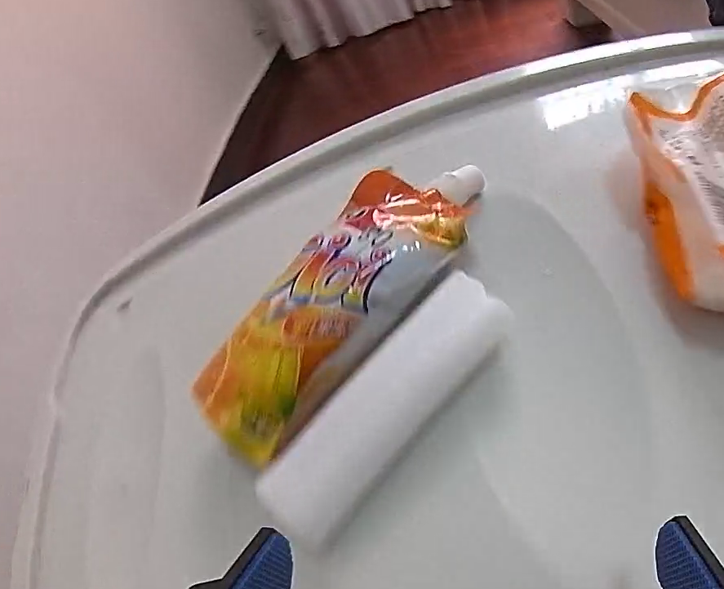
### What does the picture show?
A colourful spouted pouch and a white cylindrical object lie side by side on a pale surface, with part of an orange and white package at the right.

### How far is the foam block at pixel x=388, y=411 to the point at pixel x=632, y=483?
8.9 centimetres

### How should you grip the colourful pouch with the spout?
Gently, without squeezing the middle

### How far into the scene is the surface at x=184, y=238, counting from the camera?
38.4 centimetres

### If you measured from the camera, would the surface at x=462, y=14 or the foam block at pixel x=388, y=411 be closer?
the foam block at pixel x=388, y=411

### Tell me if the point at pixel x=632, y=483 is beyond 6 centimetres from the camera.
yes

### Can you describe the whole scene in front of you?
A pale, glossy surface with a raised rim holds an orange and yellow pouch, a white roll-like object and a partly visible orange and white package. Two blue gripper tips show at the bottom edge. Beyond the surface are a plain wall, a reddish-brown floor and the bottom of a light curtain.

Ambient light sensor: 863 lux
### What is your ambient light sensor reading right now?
My ambient light sensor reads 863 lux.

